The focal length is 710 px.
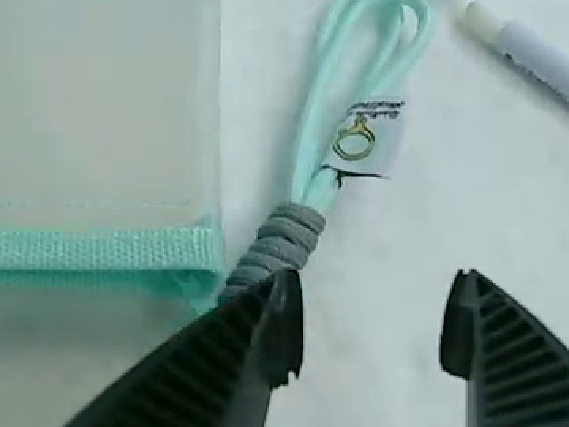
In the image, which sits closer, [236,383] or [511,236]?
[236,383]

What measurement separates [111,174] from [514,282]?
0.130 metres

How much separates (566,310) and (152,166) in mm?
140

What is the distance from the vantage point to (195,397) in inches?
4.06

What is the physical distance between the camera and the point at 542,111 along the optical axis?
25.5 cm

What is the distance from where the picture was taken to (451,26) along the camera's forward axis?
0.263 metres

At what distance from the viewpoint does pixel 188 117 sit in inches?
9.00

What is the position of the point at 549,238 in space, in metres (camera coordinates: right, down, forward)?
(0.090, 0.008, 0.235)

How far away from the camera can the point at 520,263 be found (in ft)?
0.754

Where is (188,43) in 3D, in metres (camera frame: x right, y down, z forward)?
(-0.031, -0.056, 0.239)

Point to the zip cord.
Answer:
(365,83)

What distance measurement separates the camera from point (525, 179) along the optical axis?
243 millimetres

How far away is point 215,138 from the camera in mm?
228

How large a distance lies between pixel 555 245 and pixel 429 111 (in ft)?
0.209

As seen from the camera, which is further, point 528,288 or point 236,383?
point 528,288

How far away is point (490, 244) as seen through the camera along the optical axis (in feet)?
0.757

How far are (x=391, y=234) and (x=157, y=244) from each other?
0.078 metres
